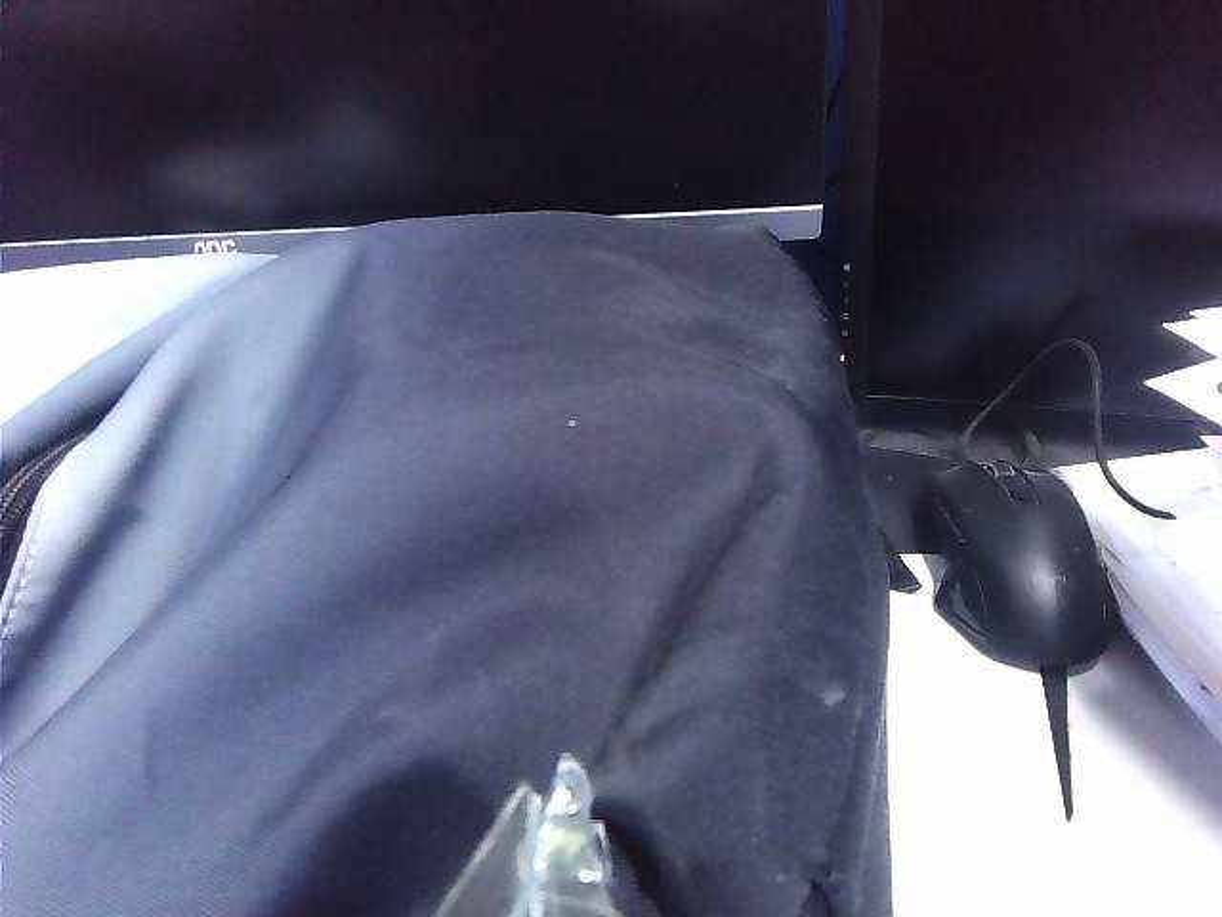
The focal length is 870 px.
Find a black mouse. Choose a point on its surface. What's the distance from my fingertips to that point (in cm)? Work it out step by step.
Where the fingertips would meet: pixel (540, 794), depth ~ 9.6 cm
Black mouse: pixel (1024, 591), depth ~ 37.4 cm
Ahead = object depth - fingertip depth = 37.4 - 9.6 = 27.8 cm
Right of the fingertips ~ 18.1 cm
Down from the fingertips ~ 2.1 cm
Straight-line distance = sqrt(ahead**2 + right**2 + down**2) = sqrt(27.8**2 + 18.1**2 + 2.1**2) = 33.2 cm
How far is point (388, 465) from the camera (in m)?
0.182
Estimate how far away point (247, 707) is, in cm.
15.7
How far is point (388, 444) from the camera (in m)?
0.186
